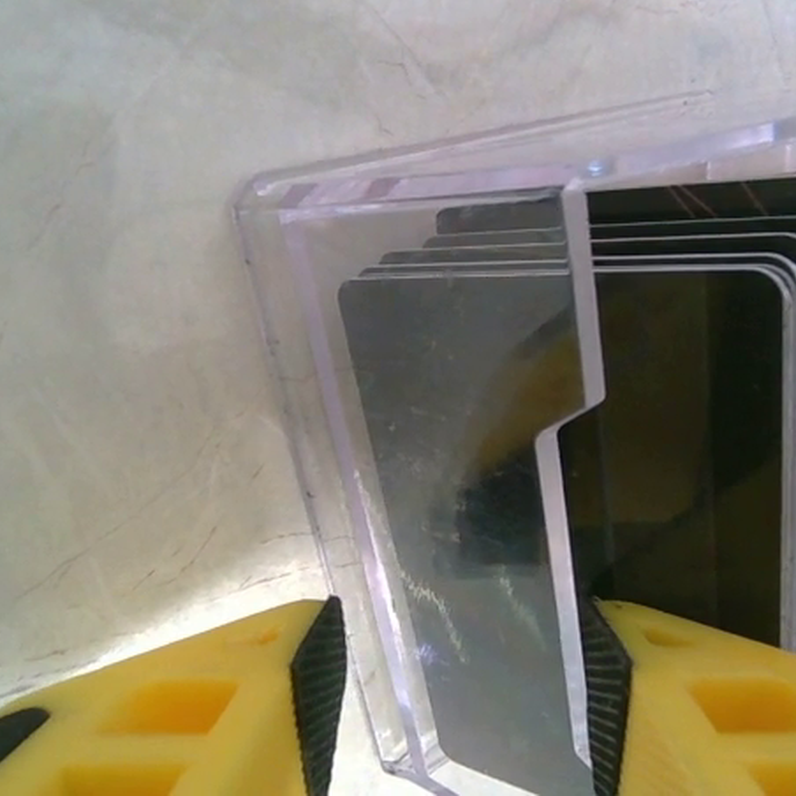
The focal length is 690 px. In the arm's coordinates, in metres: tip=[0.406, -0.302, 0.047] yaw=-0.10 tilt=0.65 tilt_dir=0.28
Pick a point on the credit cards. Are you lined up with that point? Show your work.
Credit cards: pixel (677, 462)
Going straight down, the gripper lands at: (396, 584)
Gap right in the picture ≈ 0.013 m
Gap up in the picture ≈ 0.028 m
Picture right, in the arm's axes = (cos(yaw), sin(yaw)) = (cos(-0.10), sin(-0.10)) = (0.995, -0.100)
Picture up, in the arm's axes = (-sin(yaw), cos(yaw)) = (0.100, 0.995)
Move = gap right × picture right + gap up × picture up = 0.013 × (0.995, -0.100) + 0.028 × (0.100, 0.995) = (0.016, 0.027) m
Target = tip + move = (0.406, -0.302) + (0.016, 0.027) = (0.422, -0.275) m
Distance to move = √(0.016² + 0.027²) = 0.031 m
Lined up (within 0.02 m)? 0.031 ≥ 0.02, so no
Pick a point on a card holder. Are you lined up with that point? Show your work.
Card holder: pixel (303, 390)
Going straight down, the gripper lands at: (396, 584)
Gap right in the picture ≈ -0.009 m
Gap up in the picture ≈ 0.030 m
Picture right, in the arm's axes = (cos(yaw), sin(yaw)) = (cos(-0.10), sin(-0.10)) = (0.995, -0.100)
Picture up, in the arm's axes = (-sin(yaw), cos(yaw)) = (0.100, 0.995)
Move = gap right × picture right + gap up × picture up = -0.009 × (0.995, -0.100) + 0.030 × (0.100, 0.995) = (-0.006, 0.031) m
Target = tip + move = (0.406, -0.302) + (-0.006, 0.031) = (0.400, -0.271) m
Distance to move = √((-0.006)² + 0.031²) = 0.032 m
Lined up (within 0.02 m)? 0.032 ≥ 0.02, so no
